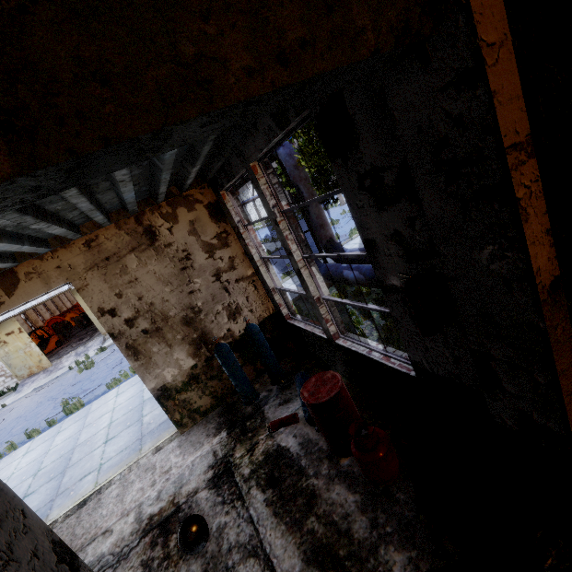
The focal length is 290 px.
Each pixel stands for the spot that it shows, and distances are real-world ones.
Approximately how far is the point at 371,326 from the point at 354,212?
15.7 ft

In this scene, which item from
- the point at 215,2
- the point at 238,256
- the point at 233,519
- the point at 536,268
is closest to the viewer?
the point at 215,2

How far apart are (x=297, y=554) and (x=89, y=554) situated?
368 centimetres

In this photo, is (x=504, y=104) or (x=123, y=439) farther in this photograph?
(x=123, y=439)

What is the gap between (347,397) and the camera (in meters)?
4.11

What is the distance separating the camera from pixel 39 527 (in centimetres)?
118

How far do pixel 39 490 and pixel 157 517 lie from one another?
491 centimetres

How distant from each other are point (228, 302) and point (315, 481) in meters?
3.90

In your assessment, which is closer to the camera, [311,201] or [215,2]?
[215,2]

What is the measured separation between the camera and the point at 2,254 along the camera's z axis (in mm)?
4548

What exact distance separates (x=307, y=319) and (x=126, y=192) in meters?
4.11

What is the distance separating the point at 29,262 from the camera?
5183mm

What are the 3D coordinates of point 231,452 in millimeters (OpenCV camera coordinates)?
(-971, 2982, 5318)

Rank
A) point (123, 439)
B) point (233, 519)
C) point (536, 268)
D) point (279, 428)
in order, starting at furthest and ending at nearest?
1. point (123, 439)
2. point (279, 428)
3. point (233, 519)
4. point (536, 268)

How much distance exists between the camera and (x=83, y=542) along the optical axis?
503 centimetres

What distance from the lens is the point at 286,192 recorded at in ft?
169

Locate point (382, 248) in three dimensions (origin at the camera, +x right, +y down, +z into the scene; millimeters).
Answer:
(936, -366, 2837)

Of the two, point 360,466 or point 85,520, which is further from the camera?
point 85,520

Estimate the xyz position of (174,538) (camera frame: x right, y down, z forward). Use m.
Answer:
(-1.60, 3.62, 4.29)

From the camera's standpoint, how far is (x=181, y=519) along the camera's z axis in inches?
178

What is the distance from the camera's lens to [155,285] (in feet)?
19.9

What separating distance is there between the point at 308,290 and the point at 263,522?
3249mm

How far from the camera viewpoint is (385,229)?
2.68m
